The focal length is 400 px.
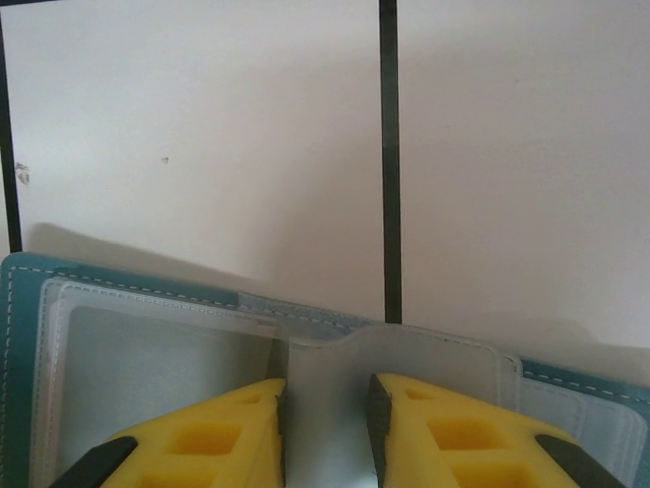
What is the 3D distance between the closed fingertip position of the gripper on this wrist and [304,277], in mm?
29

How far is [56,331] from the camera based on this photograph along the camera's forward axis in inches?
3.85

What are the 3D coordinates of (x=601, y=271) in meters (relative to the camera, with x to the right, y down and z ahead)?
(0.061, 0.005, 0.087)

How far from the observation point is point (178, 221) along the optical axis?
0.326 feet

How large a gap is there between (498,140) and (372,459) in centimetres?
7.6

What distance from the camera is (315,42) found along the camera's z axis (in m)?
0.091

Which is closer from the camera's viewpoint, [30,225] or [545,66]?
[545,66]

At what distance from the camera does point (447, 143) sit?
89mm

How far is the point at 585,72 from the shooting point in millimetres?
84

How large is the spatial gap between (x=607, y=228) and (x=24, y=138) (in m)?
0.143

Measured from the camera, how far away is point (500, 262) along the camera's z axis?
3.53 inches

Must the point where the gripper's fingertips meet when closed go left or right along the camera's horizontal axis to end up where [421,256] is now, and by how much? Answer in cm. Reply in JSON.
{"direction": "right", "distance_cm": 2.0}

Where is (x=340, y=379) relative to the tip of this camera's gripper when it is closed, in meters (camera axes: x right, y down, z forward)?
(0.002, -0.005, -0.003)

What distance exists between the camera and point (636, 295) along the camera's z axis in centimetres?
8.6

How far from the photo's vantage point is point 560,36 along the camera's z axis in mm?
84

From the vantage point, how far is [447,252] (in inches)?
3.58

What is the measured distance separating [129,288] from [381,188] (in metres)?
0.065

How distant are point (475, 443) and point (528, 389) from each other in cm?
2.4

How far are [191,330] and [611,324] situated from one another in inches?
3.70

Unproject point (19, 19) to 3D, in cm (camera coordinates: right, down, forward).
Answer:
(-7.7, -5.8, 10.1)

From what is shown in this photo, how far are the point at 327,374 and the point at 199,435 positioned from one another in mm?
30

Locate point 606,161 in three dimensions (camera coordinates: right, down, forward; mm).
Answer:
(60, -19, 85)
